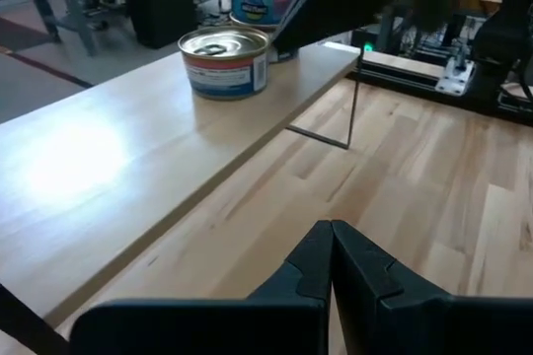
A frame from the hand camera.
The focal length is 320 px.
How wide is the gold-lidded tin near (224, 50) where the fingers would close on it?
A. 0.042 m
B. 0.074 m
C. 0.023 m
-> B
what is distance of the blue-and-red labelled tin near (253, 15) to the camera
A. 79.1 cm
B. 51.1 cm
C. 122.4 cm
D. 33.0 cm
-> D
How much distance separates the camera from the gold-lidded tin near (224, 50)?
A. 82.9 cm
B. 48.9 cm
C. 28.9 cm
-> C
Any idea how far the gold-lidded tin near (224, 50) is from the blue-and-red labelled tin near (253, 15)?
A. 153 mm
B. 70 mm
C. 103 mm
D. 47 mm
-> B
